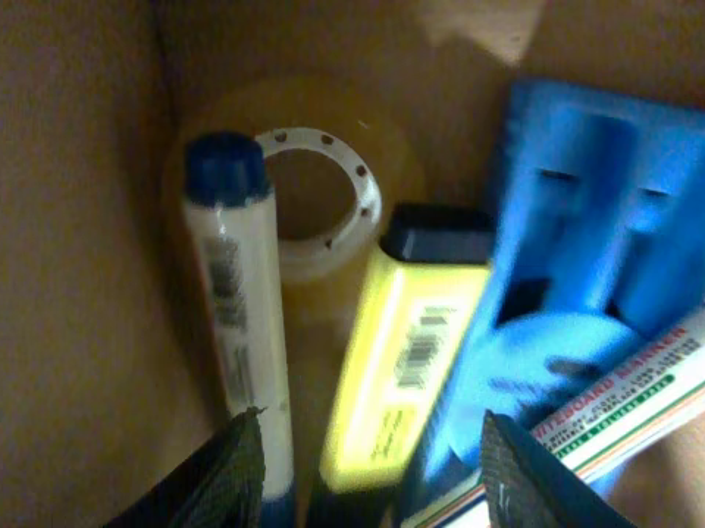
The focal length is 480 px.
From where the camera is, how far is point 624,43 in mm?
107

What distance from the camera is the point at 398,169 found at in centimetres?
11.8

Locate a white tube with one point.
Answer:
(644, 389)

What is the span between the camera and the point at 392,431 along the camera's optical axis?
0.381 ft

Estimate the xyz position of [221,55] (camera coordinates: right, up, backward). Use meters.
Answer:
(-0.030, 0.047, -0.109)

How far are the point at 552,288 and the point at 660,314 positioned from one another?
0.086ft

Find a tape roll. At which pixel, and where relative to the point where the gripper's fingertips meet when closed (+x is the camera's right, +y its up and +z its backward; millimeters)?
[306,191], offset (-16, 53, -25)

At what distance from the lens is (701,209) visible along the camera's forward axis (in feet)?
0.341

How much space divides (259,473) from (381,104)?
0.085 m

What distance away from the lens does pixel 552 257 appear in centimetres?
11.1

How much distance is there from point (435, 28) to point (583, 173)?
0.155ft

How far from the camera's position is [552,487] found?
63 mm

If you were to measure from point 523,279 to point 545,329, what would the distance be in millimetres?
13

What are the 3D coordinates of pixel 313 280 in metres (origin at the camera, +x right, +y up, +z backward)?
(-0.010, -0.004, -0.127)

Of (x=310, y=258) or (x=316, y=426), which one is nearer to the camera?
(x=310, y=258)

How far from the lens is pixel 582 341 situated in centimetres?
10.8

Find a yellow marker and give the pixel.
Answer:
[387, 352]

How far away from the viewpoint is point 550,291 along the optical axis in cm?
11.3

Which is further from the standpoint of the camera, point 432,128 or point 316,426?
point 316,426

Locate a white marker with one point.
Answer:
(244, 338)
